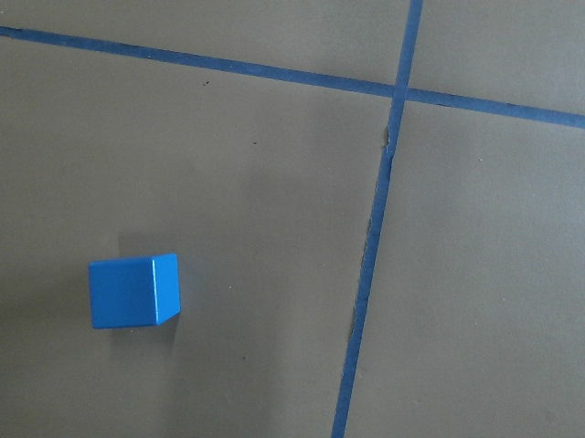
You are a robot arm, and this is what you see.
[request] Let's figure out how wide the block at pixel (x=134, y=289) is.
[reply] 6.4 centimetres
